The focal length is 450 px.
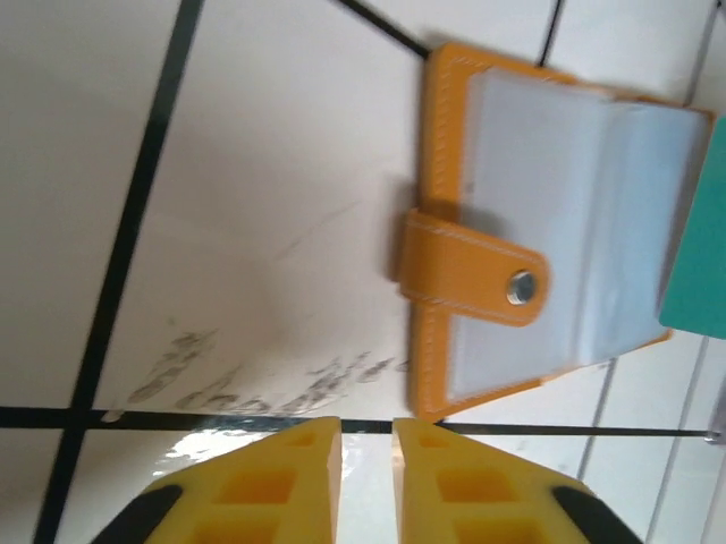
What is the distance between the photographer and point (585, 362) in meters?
0.170

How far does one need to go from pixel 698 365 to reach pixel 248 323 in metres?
0.271

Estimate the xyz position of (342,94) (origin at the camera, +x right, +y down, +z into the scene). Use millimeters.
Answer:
(-4, -42, 104)

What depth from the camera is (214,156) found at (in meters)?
0.091

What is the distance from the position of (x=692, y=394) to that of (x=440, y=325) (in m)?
0.221

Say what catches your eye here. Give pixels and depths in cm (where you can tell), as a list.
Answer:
- card (694, 261): 18.6 cm
- holder (545, 217): 14.2 cm
- clear pockets (567, 169)

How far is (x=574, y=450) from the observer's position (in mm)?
192

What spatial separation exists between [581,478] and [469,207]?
151mm

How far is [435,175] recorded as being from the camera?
0.384 feet

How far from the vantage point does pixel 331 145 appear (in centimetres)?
10.5

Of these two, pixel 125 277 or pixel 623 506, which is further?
pixel 623 506

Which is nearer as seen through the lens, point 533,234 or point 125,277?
point 125,277

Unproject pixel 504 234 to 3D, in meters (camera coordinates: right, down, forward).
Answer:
(0.042, -0.012, 0.133)

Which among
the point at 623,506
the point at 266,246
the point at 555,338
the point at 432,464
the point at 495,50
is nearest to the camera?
the point at 432,464

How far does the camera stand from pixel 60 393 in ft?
0.272

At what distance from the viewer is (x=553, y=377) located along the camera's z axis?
162mm

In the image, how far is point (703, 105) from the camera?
20.5 cm

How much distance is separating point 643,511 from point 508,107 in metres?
0.244
